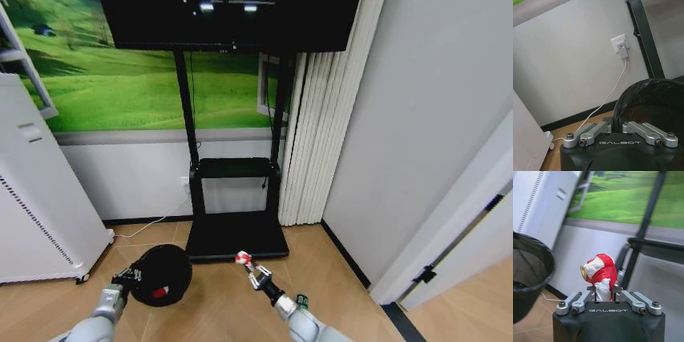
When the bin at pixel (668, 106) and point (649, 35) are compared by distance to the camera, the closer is the bin at pixel (668, 106).
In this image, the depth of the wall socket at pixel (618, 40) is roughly 828 millimetres.
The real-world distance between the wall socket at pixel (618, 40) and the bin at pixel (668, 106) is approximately 596 millimetres.
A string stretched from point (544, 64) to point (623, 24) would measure 509 millimetres.
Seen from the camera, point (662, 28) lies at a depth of 802 millimetres.
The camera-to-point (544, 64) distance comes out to 912 millimetres.
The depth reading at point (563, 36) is 842 millimetres.
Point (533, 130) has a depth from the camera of 774 millimetres.
